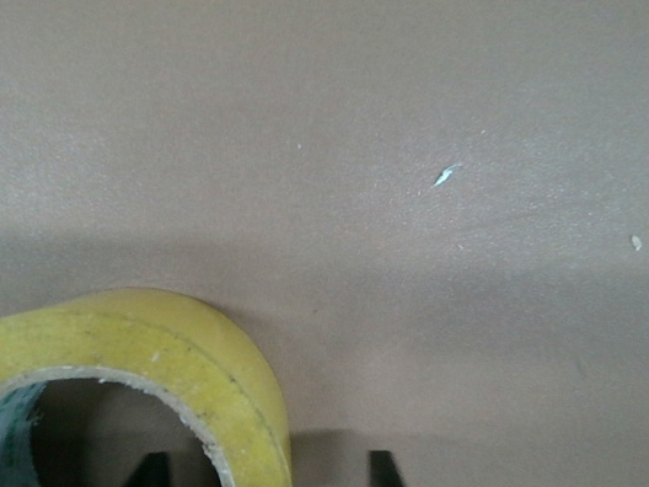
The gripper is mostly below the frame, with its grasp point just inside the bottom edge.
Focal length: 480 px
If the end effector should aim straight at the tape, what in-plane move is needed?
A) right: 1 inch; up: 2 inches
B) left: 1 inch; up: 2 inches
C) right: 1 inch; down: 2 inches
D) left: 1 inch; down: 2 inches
B
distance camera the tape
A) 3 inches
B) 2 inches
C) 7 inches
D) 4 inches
D
